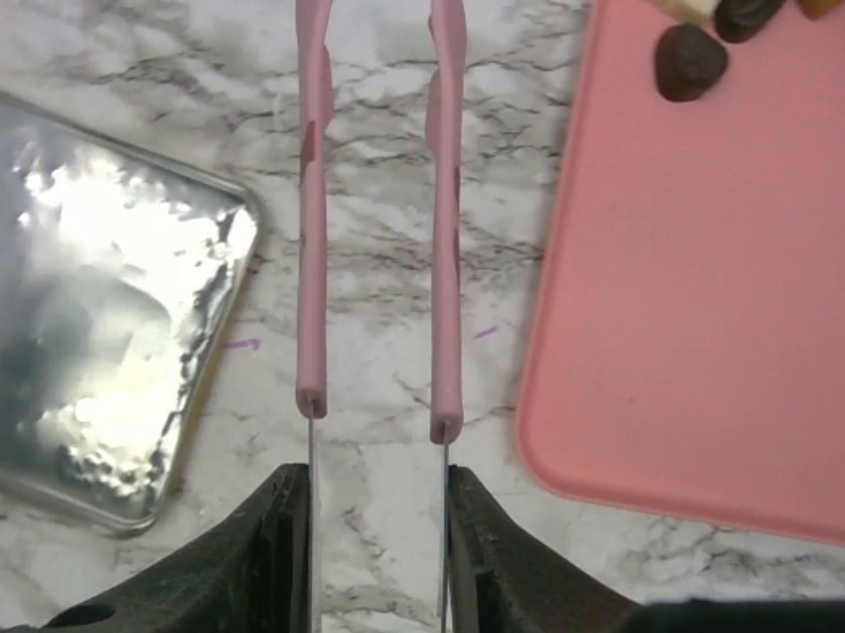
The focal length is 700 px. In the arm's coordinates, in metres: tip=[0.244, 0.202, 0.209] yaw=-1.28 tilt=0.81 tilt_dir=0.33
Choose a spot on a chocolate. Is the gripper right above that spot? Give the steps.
Chocolate: at (689, 57)
Going straight down, the gripper lands at: (413, 406)
Error right in the image ≈ 0.125 m
Error up in the image ≈ 0.156 m
Image right, in the arm's axes = (cos(yaw), sin(yaw)) = (cos(-1.28), sin(-1.28)) = (0.287, -0.958)
Image up, in the arm's axes = (-sin(yaw), cos(yaw)) = (0.958, 0.287)
Move = error right × image right + error up × image up = 0.125 × (0.287, -0.958) + 0.156 × (0.958, 0.287) = (0.185, -0.075) m
Goal = tip + move = (0.244, 0.202) + (0.185, -0.075) = (0.429, 0.127) m
Length of the move = √(0.185² + (-0.075)²) = 0.200 m
Lined up (within 0.02 m)? 0.200 ≥ 0.02, so no
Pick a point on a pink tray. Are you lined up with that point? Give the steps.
Pink tray: at (797, 238)
Going straight down, the gripper lands at: (413, 406)
Error right in the image ≈ 0.181 m
Error up in the image ≈ 0.078 m
Image right, in the arm's axes = (cos(yaw), sin(yaw)) = (cos(-1.28), sin(-1.28)) = (0.287, -0.958)
Image up, in the arm's axes = (-sin(yaw), cos(yaw)) = (0.958, 0.287)
Move = error right × image right + error up × image up = 0.181 × (0.287, -0.958) + 0.078 × (0.958, 0.287) = (0.127, -0.151) m
Goal = tip + move = (0.244, 0.202) + (0.127, -0.151) = (0.371, 0.051) m
Length of the move = √(0.127² + (-0.151)²) = 0.197 m
Lined up (within 0.02 m)? 0.197 ≥ 0.02, so no
